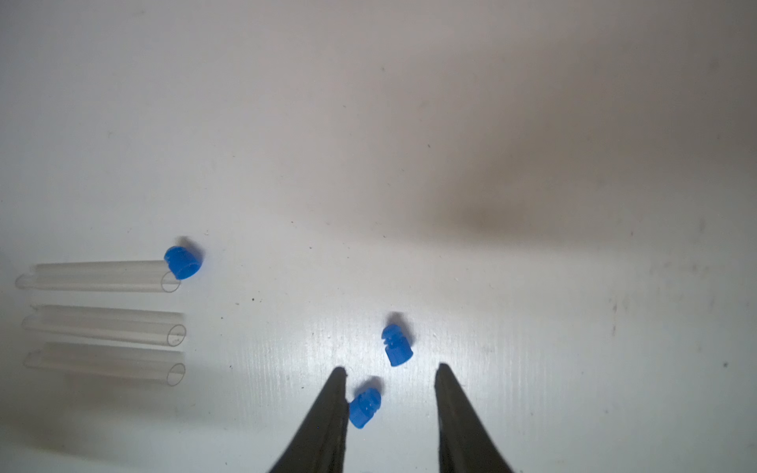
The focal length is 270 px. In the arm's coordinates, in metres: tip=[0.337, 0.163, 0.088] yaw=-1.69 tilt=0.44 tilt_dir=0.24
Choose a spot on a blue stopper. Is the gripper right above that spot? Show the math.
Blue stopper: at (398, 345)
Going straight down, the gripper lands at: (406, 307)
Offset right in the picture ≈ -0.004 m
Offset up in the picture ≈ -0.020 m
Picture right, in the arm's axes = (cos(yaw), sin(yaw)) = (cos(-1.69), sin(-1.69)) = (-0.119, -0.993)
Picture up, in the arm's axes = (-sin(yaw), cos(yaw)) = (0.993, -0.119)
Move = offset right × picture right + offset up × picture up = -0.004 × (-0.119, -0.993) + (-0.020) × (0.993, -0.119) = (-0.019, 0.006) m
Goal = tip + move = (0.337, 0.163) + (-0.019, 0.006) = (0.318, 0.169) m
Distance to move = √((-0.019)² + 0.006²) = 0.01992 m
Lined up (within 0.02 m)? 0.01992 < 0.02, so yes
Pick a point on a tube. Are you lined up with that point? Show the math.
Tube: at (148, 327)
Going straight down, the gripper lands at: (406, 307)
Offset right in the picture ≈ -0.205 m
Offset up in the picture ≈ -0.028 m
Picture right, in the arm's axes = (cos(yaw), sin(yaw)) = (cos(-1.69), sin(-1.69)) = (-0.119, -0.993)
Picture up, in the arm's axes = (-sin(yaw), cos(yaw)) = (0.993, -0.119)
Move = offset right × picture right + offset up × picture up = -0.205 × (-0.119, -0.993) + (-0.028) × (0.993, -0.119) = (-0.003, 0.207) m
Goal = tip + move = (0.337, 0.163) + (-0.003, 0.207) = (0.334, 0.370) m
Distance to move = √((-0.003)² + 0.207²) = 0.207 m
Lined up (within 0.02 m)? 0.207 ≥ 0.02, so no
